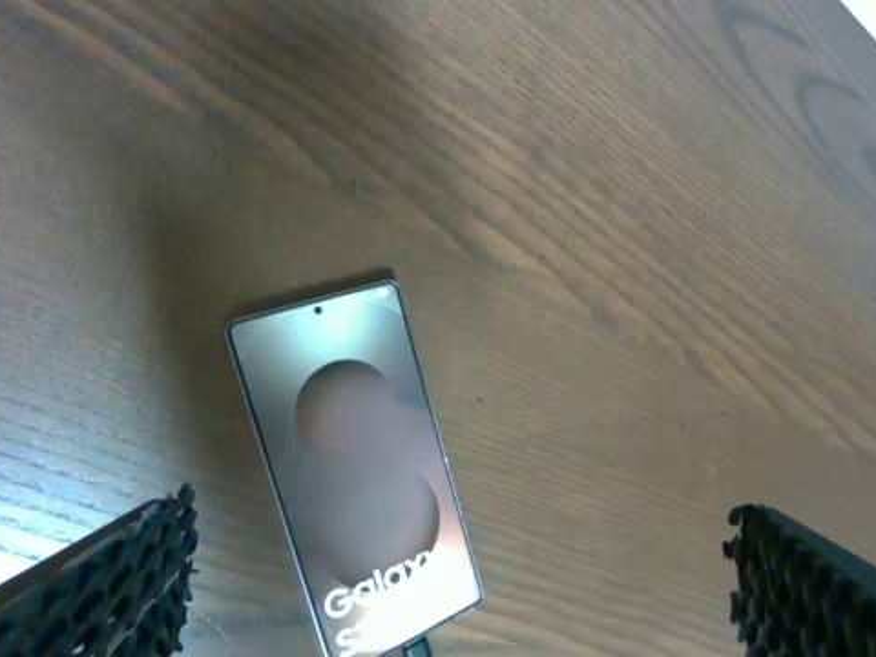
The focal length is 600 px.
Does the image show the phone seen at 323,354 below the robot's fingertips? No.
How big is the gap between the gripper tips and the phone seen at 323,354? 17.5cm.
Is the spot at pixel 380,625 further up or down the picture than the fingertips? Down.
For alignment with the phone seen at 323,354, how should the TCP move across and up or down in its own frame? Left by 6.6cm; down by 5.1cm.
